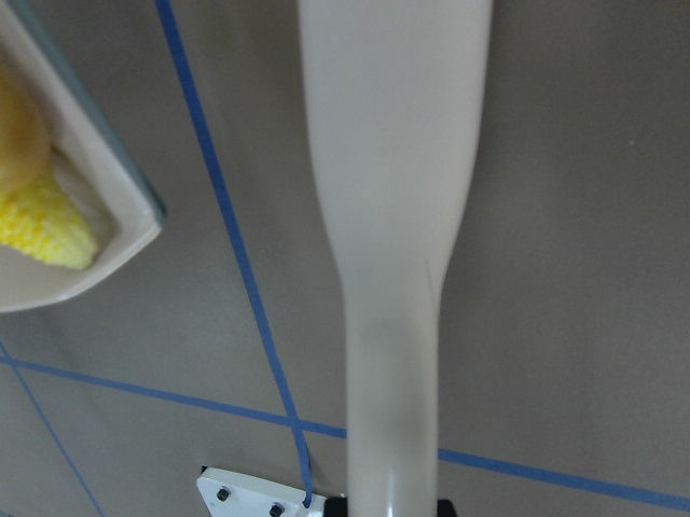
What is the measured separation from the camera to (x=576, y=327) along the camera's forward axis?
0.245 m

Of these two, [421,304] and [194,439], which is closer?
[421,304]

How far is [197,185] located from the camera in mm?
311

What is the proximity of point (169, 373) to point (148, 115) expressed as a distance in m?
0.229

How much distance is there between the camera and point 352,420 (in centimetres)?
15.5

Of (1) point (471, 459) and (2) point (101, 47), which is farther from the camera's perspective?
(1) point (471, 459)

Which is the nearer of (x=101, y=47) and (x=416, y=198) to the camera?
(x=416, y=198)

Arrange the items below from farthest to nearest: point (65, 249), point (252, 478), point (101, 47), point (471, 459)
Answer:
point (252, 478)
point (471, 459)
point (101, 47)
point (65, 249)

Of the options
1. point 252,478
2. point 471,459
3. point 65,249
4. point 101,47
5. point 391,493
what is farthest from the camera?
point 252,478

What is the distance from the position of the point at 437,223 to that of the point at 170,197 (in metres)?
0.222

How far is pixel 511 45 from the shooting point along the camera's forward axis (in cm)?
20.0

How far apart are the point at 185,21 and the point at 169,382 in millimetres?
304

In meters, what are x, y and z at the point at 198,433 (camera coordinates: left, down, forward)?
(0.135, 0.162, 0.458)

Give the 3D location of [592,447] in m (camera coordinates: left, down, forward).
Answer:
(-0.136, 0.106, 0.275)

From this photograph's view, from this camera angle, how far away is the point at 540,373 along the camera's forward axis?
267mm

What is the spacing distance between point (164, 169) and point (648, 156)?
0.867ft

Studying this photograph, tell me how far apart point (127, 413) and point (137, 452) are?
0.063m

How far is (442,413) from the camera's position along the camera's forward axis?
31.3cm

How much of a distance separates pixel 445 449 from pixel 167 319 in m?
0.231

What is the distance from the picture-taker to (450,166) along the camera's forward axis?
16.1 centimetres

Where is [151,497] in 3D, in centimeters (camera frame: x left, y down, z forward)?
(22.6, 27.9, 57.6)

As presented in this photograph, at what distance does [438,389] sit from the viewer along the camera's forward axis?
1.002 feet

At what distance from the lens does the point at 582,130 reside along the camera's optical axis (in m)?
0.203
